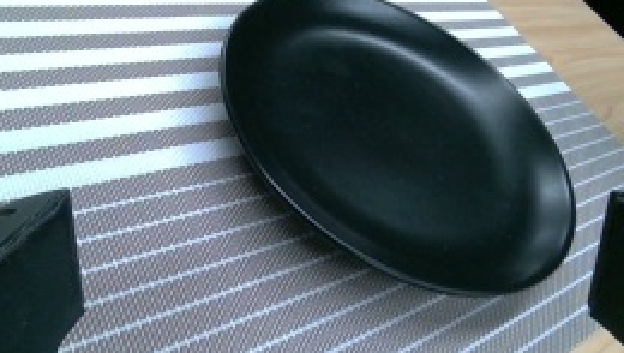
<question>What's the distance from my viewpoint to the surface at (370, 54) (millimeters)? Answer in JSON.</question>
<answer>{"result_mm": 336}</answer>
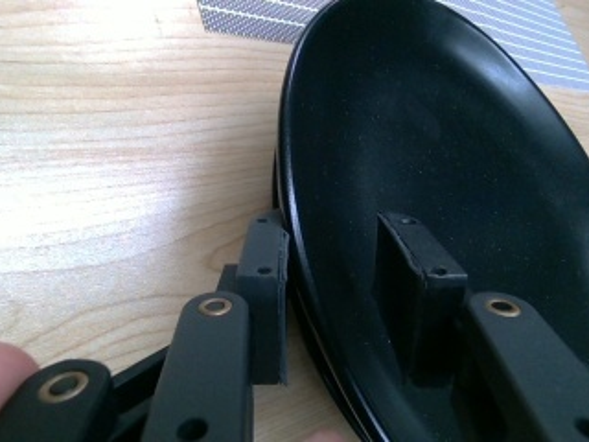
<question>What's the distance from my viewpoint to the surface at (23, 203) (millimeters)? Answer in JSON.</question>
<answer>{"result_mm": 114}</answer>
